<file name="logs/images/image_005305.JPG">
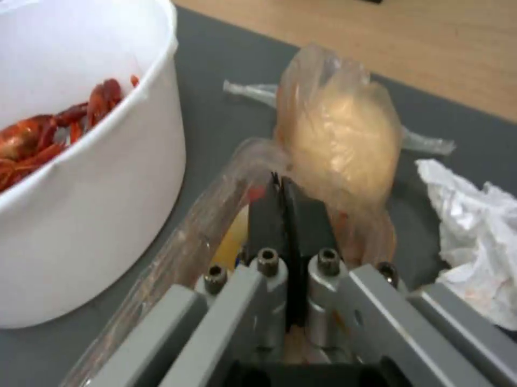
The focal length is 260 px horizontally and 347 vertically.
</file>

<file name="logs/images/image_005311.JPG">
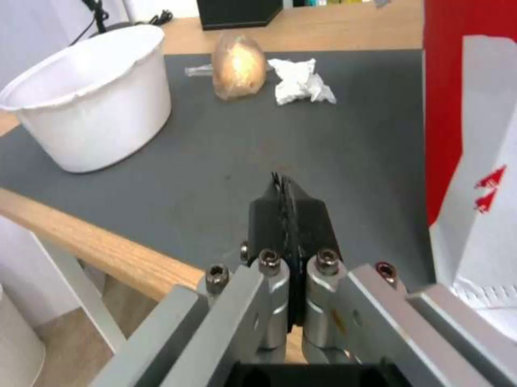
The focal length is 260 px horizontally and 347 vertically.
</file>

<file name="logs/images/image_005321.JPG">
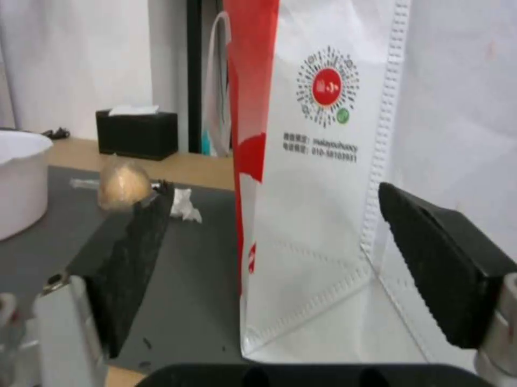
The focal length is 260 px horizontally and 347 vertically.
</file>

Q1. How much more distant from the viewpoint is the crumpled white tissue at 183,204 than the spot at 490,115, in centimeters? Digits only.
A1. 30.8

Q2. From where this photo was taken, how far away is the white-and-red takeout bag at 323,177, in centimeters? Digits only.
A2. 20.5

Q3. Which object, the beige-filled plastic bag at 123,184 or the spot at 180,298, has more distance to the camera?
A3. beige-filled plastic bag at 123,184

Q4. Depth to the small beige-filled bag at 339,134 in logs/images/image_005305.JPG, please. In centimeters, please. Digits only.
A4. 17.1

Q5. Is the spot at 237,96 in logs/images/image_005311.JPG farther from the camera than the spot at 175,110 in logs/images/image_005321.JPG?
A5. no

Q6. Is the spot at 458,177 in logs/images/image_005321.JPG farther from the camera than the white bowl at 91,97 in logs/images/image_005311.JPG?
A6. no

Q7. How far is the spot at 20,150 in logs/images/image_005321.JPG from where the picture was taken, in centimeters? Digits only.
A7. 47.9

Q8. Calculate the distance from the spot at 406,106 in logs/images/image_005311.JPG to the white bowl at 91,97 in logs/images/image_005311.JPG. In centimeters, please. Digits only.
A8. 40.2

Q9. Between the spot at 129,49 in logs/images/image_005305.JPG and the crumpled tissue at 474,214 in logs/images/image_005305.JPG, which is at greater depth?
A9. spot at 129,49 in logs/images/image_005305.JPG

